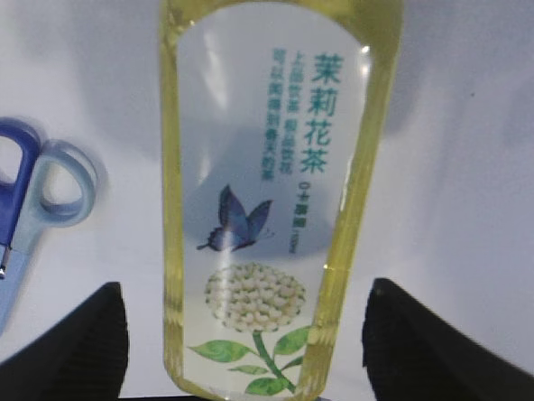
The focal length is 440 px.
Is the bottle at (276, 86)'s pixel column index in the image higher than the blue scissors at (23, 214)'s? yes
If someone wrongly assumed the bottle at (276, 86) and the blue scissors at (23, 214) were equally far from the camera, would they underestimate or overestimate how big the bottle at (276, 86) is compared with the blue scissors at (23, 214)? overestimate
Which has less clearance from the photo's bottom edge, the bottle at (276, 86) or the blue scissors at (23, 214)? the blue scissors
If the blue scissors at (23, 214) were slid left in the camera's view with the gripper held still, would the two get closer? no
Cropping in from just one edge, from which edge, top or bottom, would the bottle at (276, 86) survive longer than the blue scissors at (23, 214)? bottom
